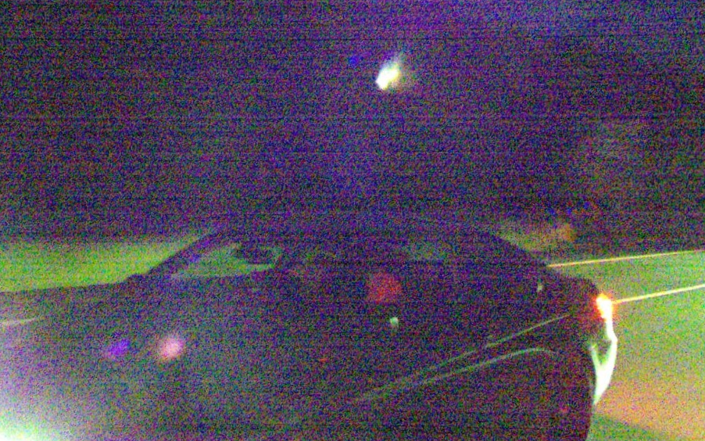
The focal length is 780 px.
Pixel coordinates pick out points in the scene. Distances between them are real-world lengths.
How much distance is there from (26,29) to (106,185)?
18.3ft

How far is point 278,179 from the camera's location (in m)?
28.8

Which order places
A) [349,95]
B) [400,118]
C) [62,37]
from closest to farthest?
[62,37], [349,95], [400,118]

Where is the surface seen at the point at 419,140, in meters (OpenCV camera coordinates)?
(2.87, -3.45, 35.28)

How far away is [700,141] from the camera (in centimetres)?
6238

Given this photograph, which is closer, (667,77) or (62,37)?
(62,37)

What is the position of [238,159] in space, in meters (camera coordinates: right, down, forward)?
(-4.13, -2.12, 27.66)

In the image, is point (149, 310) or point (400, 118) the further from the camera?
point (400, 118)

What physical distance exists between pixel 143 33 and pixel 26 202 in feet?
20.8

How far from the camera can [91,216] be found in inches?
989

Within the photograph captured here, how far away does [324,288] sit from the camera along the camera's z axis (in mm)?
5249

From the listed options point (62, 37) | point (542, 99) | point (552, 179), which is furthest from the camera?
point (542, 99)

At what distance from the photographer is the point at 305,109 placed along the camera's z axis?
30.8 meters

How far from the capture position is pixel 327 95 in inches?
1222

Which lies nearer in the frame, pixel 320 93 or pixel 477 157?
pixel 320 93

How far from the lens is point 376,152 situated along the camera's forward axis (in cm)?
3486

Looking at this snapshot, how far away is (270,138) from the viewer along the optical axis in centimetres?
2810

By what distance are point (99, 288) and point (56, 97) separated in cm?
1267

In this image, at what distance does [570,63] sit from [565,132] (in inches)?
195

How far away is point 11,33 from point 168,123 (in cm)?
581

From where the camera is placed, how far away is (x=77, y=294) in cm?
1184

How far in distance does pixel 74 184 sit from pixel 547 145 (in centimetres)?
2731

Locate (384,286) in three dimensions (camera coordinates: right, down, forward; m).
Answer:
(0.19, 0.41, 5.07)
